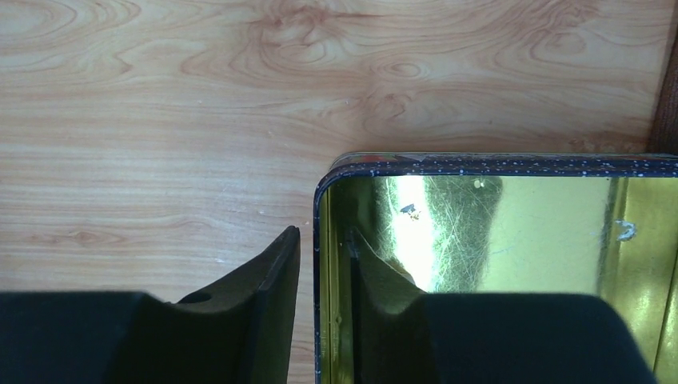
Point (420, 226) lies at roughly 17.0cm from the camera.
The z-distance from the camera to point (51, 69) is 17.0cm.
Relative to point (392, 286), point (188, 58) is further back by 8.3cm.
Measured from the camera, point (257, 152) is 17.3cm away.
